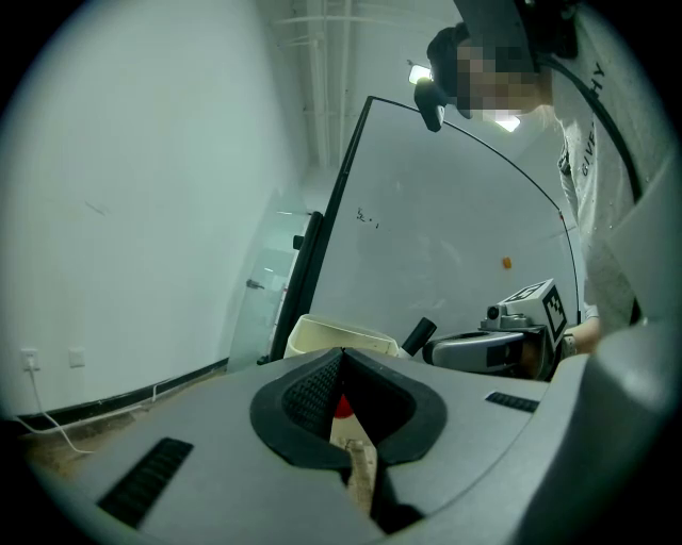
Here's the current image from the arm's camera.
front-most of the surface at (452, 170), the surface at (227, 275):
the surface at (452, 170)
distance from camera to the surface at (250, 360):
6.1 feet
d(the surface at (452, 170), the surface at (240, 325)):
7.3 feet
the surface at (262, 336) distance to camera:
6.9 feet
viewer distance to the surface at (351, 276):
0.9 feet
